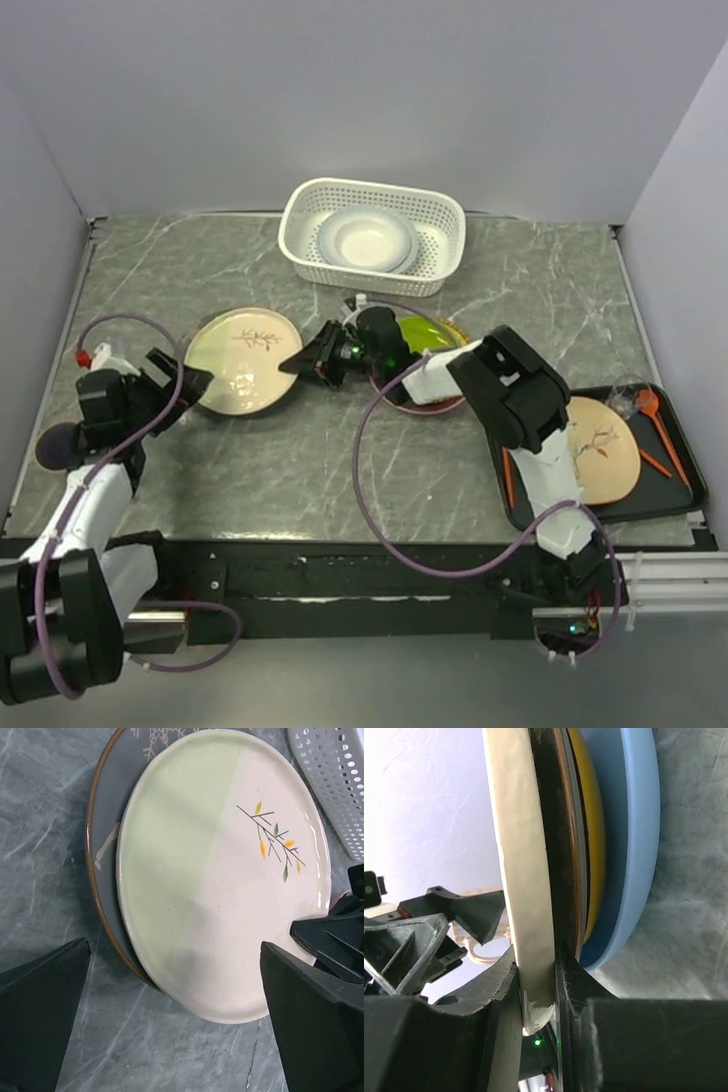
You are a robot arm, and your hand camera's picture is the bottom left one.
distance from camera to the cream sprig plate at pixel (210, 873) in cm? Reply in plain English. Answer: The depth at the cream sprig plate at pixel (210, 873) is 21.1 cm.
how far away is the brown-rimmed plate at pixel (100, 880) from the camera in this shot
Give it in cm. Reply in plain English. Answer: The brown-rimmed plate at pixel (100, 880) lies at roughly 15.0 cm from the camera.
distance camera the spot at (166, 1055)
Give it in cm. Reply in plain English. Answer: The spot at (166, 1055) is at a depth of 24.7 cm.
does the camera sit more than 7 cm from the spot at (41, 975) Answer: Yep
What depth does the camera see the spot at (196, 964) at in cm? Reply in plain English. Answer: From where the picture was taken, the spot at (196, 964) is about 20.0 cm away.
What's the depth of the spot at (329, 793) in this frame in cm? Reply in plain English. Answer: In this image, the depth of the spot at (329, 793) is roughly 38.8 cm.
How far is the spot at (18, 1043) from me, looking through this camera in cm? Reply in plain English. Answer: From the viewpoint of this photo, the spot at (18, 1043) is 8.8 cm away.
